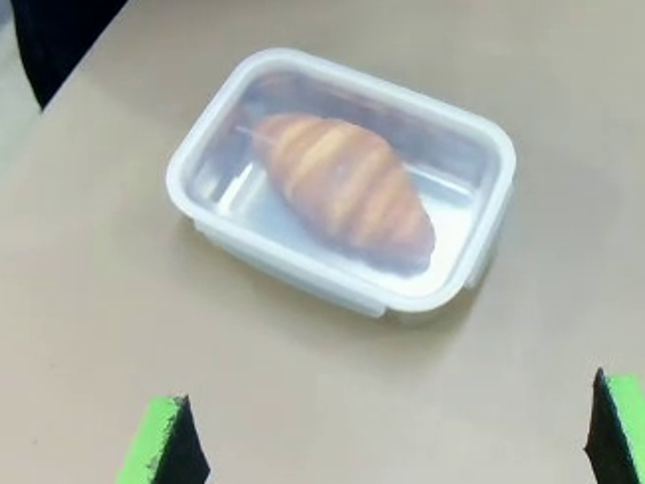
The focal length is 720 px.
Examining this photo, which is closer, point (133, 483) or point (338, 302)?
point (133, 483)

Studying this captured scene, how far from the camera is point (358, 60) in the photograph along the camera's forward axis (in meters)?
0.526

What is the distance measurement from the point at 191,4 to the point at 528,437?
1.378 ft

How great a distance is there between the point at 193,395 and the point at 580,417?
232 mm

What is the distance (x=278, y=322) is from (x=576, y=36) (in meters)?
0.315

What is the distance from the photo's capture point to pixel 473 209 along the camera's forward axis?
0.449 meters

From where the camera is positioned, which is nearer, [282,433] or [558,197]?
[282,433]

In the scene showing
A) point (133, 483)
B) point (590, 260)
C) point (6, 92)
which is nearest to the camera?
point (133, 483)

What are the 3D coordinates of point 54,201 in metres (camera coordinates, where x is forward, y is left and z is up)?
(0.499, 0.195, 0.027)

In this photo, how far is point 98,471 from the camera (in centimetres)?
41.5

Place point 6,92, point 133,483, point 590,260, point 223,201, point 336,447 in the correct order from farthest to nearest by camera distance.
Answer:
point 6,92
point 223,201
point 590,260
point 336,447
point 133,483

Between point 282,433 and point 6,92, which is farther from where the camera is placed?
point 6,92

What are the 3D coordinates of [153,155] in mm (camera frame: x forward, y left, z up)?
(506, 122, 61)

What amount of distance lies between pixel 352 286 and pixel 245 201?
0.388ft

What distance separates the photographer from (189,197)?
429 mm

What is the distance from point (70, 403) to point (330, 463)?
0.553 feet

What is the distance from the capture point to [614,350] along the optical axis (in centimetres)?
41.6

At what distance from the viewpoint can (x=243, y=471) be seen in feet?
1.338

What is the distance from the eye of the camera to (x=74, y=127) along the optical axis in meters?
0.524

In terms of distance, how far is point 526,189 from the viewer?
18.45 inches

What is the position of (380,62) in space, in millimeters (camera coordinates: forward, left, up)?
(524, -42, 134)

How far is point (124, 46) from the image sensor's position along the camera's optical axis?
554 millimetres

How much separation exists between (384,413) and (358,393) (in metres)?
0.019
